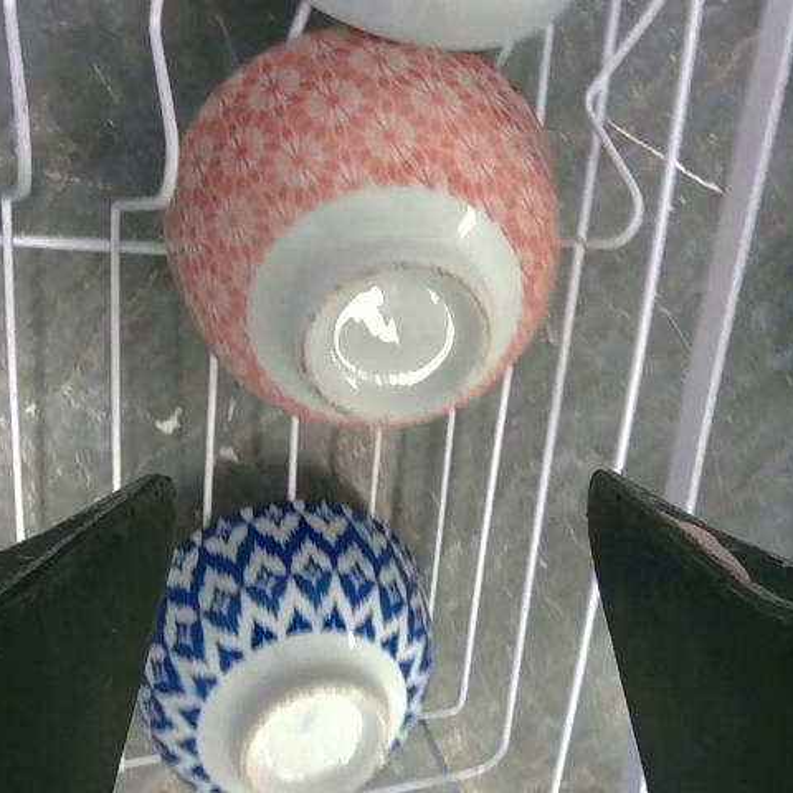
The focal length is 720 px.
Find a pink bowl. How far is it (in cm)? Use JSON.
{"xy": [359, 223], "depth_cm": 15.8}
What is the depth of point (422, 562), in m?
0.31
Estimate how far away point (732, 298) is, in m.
0.19
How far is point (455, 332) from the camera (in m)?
0.17
